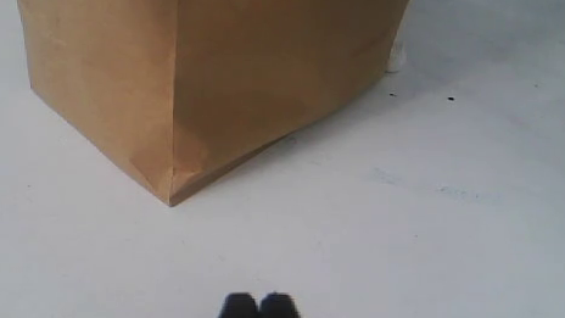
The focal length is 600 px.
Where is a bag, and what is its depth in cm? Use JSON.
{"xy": [191, 37], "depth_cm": 25.4}
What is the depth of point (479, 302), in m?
0.30
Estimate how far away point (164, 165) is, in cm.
29.7
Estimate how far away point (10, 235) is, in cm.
28.7
